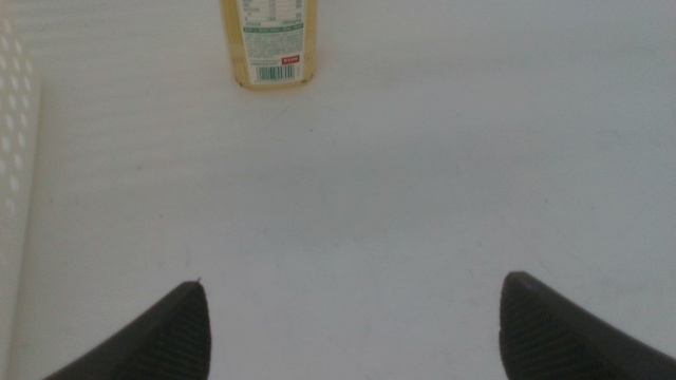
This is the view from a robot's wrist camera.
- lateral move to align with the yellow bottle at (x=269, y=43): 5 centimeters to the left
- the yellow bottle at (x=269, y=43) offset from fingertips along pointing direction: 21 centimeters
